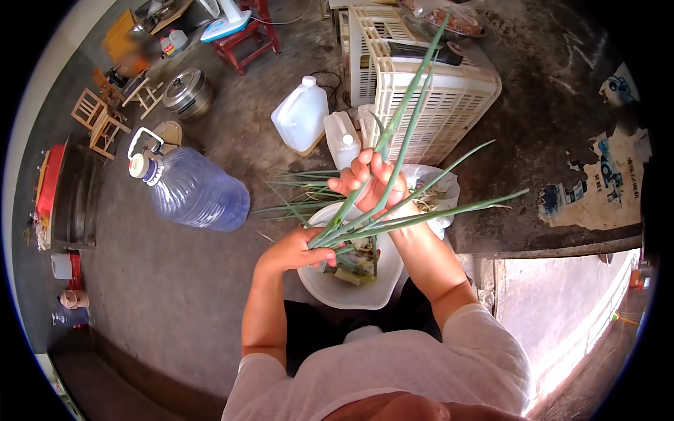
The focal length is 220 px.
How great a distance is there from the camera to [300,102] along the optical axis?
618 mm

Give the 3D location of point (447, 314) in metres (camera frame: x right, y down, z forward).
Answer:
(0.192, 0.169, 0.284)

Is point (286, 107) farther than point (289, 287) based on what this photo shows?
No

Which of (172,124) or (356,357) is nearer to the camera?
(356,357)

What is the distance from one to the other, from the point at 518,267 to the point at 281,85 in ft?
4.725

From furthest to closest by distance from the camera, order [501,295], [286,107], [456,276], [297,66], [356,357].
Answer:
1. [297,66]
2. [501,295]
3. [286,107]
4. [456,276]
5. [356,357]

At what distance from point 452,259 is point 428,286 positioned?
63 mm

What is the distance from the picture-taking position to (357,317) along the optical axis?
22.91 inches

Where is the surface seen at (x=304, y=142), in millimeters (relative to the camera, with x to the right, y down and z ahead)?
(-88, -242, 732)

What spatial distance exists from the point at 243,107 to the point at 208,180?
599 mm

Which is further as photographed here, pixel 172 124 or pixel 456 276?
pixel 172 124

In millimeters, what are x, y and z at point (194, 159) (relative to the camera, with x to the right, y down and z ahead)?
(-376, -142, 499)

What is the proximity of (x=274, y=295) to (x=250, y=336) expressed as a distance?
0.327 feet

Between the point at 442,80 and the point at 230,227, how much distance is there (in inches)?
32.65

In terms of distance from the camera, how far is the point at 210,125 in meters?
0.948

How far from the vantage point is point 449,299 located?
0.981 feet

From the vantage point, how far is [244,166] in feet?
2.885

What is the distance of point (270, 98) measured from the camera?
2.985 feet

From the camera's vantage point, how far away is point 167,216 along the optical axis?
0.481 metres

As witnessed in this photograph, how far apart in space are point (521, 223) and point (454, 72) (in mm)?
381

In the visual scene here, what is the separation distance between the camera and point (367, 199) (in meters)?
0.305

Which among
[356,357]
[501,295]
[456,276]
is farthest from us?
[501,295]

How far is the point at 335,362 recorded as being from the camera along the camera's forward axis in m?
0.272
